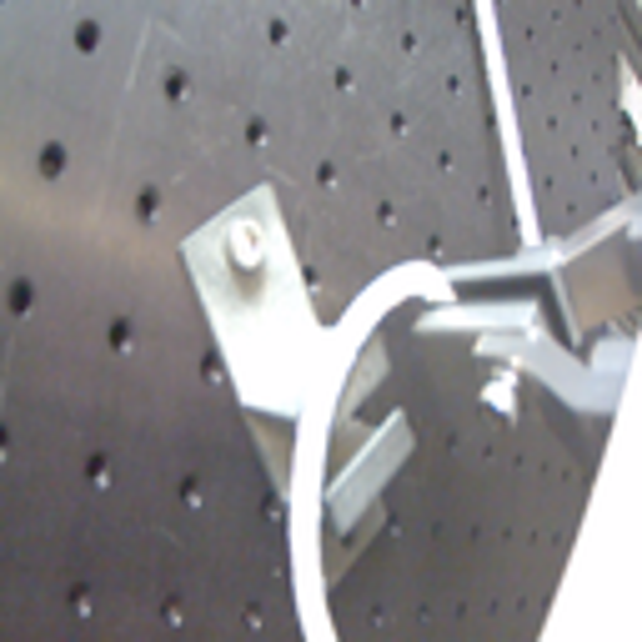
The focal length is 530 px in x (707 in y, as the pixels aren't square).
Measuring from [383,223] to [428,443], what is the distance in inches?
2.27

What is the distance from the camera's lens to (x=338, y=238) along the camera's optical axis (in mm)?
151

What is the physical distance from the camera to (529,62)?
216 mm

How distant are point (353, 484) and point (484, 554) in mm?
104

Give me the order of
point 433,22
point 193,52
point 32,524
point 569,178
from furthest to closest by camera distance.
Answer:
1. point 569,178
2. point 433,22
3. point 193,52
4. point 32,524

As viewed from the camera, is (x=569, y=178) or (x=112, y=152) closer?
(x=112, y=152)

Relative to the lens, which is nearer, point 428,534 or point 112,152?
point 112,152

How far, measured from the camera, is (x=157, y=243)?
0.119m

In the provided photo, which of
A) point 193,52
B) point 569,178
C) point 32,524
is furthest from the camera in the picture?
point 569,178

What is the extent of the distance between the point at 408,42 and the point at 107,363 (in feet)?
0.421

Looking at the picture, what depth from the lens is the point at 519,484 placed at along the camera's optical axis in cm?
21.1

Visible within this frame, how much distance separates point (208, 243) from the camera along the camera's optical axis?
123 mm

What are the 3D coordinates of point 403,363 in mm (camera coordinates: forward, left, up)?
(167, -25, -9)

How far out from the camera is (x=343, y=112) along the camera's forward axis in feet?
0.496

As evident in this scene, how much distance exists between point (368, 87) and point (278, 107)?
0.113 feet

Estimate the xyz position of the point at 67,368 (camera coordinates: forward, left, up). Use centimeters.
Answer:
(10.6, 5.7, -0.7)

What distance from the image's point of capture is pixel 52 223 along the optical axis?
0.104m

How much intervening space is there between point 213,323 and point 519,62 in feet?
0.545

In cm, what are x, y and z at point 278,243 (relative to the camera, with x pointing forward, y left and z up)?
(13.5, 1.2, 1.6)

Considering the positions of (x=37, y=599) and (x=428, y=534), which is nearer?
(x=37, y=599)

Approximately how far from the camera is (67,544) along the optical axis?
10.5cm

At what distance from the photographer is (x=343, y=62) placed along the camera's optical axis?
0.152m
